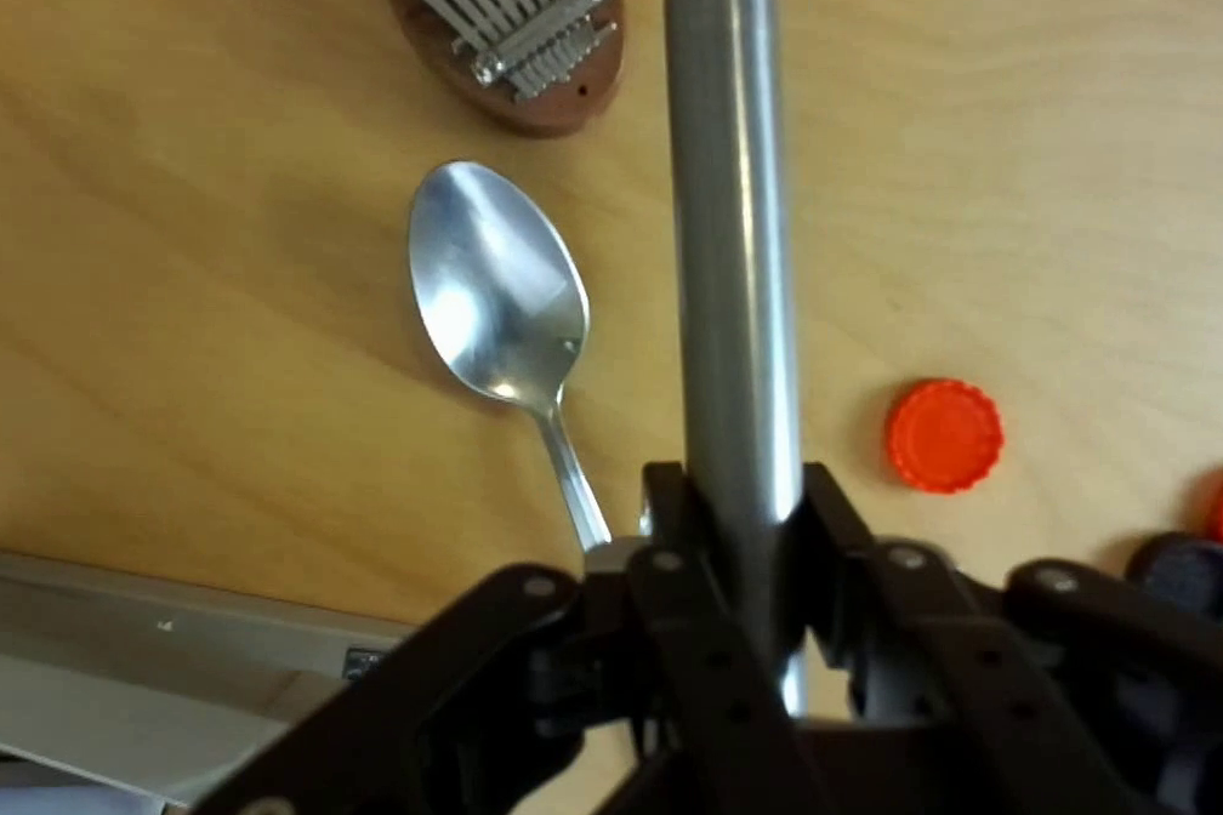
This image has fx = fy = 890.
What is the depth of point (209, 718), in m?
0.207
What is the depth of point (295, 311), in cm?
23.7
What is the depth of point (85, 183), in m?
0.228
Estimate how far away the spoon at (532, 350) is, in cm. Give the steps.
Real span ~ 3.7 cm
Opposite edges: (460, 381), (589, 327)
Apparent span = sqrt((589 - 460)**2 + (381 - 327)**2) = 140 px
Distance = focal length * real span / apparent span = 890 * 3.7 / 140 = 23.5 cm
